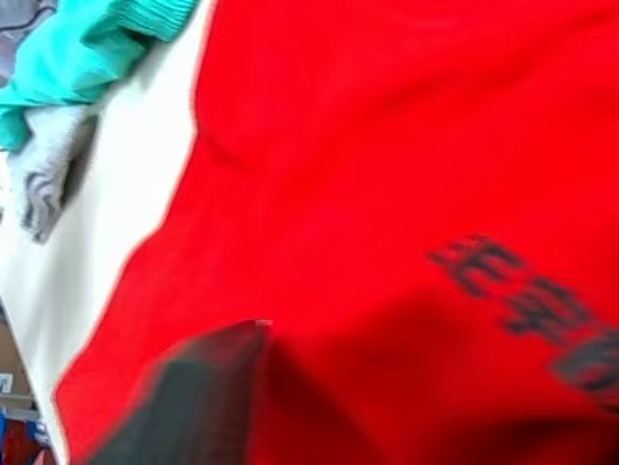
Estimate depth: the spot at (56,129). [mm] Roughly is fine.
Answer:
420 mm.
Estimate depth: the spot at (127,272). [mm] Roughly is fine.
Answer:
250 mm.
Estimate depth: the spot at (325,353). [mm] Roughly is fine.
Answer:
90 mm.
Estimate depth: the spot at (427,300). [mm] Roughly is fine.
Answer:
78 mm.
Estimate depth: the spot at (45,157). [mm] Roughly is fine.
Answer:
419 mm.
